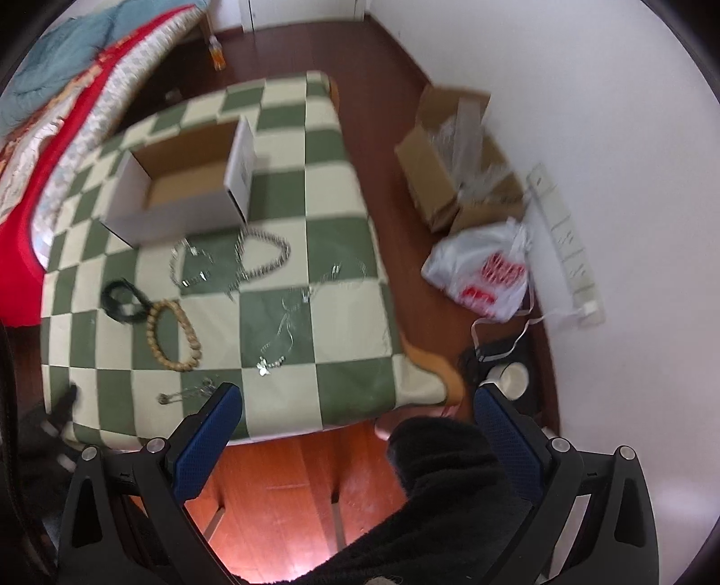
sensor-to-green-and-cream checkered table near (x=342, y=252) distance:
0.298 m
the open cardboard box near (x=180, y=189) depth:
0.303 m
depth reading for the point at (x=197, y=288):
0.275 m
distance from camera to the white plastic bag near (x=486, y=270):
0.611 m
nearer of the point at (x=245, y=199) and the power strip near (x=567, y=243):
the point at (x=245, y=199)
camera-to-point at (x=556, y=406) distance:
0.639 m
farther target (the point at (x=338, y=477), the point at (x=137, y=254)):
the point at (x=338, y=477)
